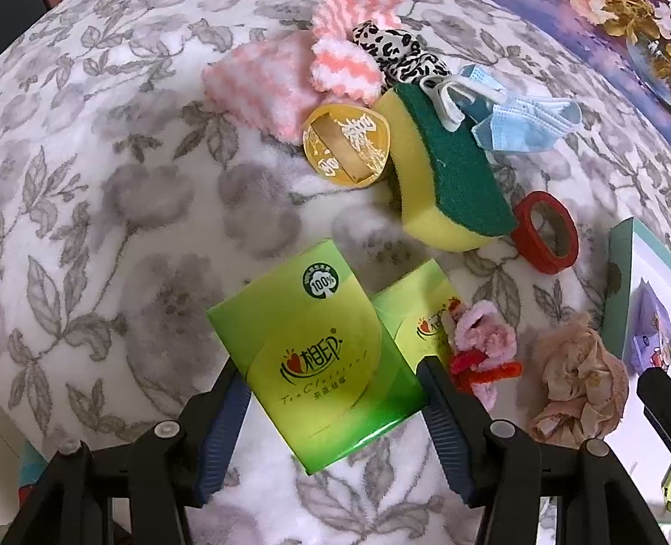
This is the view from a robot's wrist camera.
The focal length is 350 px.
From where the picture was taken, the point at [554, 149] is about 0.250 meters away.
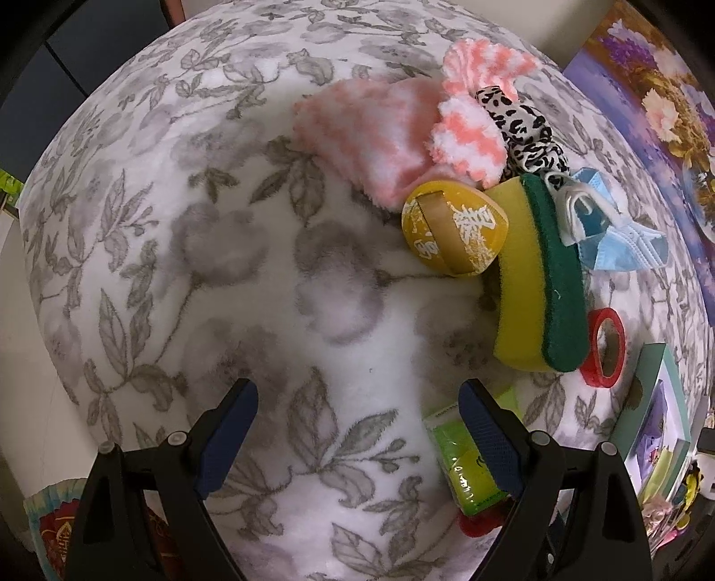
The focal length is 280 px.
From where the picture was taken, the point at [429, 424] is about 0.119 meters away.
